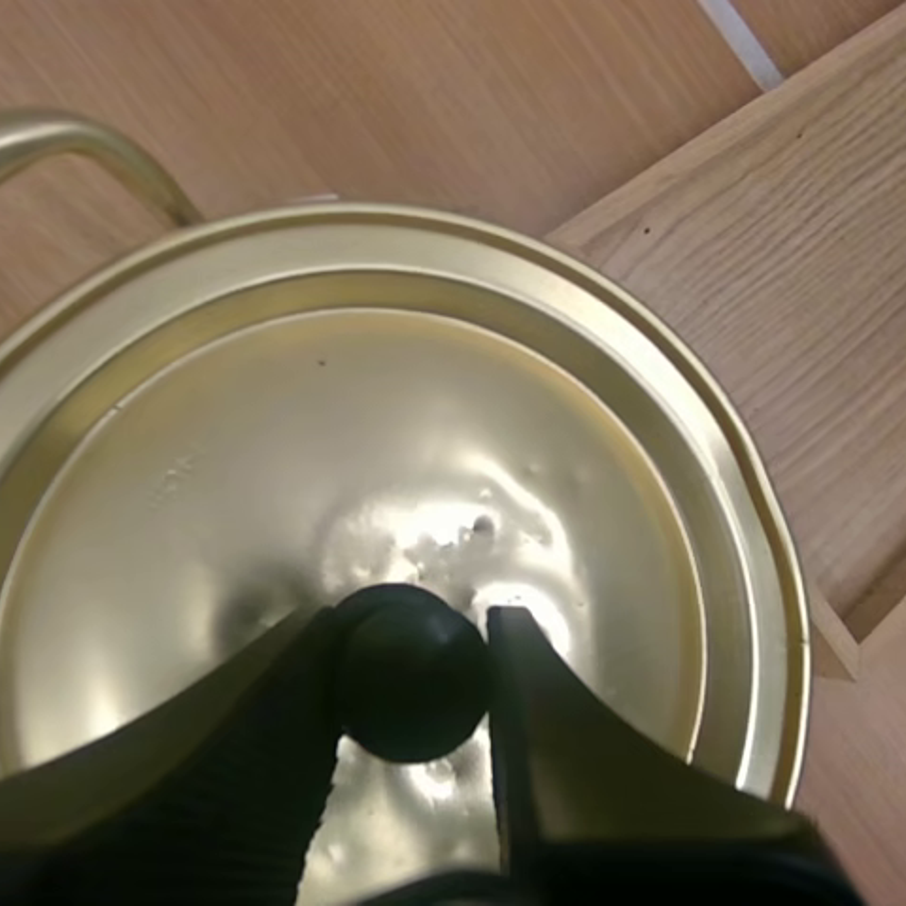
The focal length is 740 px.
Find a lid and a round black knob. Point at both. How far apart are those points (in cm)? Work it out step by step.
Lid: at (295, 406), depth ≈ 13.7 cm
Round black knob: at (412, 680), depth ≈ 11.4 cm
Gap across the image ≈ 5.0 cm
Depth gap = 13.7 − 11.4 = 2.3 cm
Straight-line distance = √(gap across the image² + depth gap²) = √(5.0² + 2.3²) = 5.5 cm
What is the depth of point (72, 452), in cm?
12.6
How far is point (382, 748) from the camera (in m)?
0.115
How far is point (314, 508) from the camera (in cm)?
13.4
